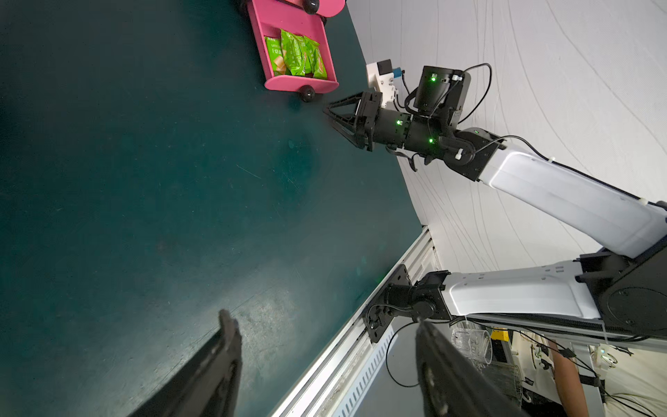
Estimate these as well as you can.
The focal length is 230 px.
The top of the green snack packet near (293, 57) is 4 cm above the table.
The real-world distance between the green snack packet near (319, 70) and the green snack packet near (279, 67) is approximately 9 cm.
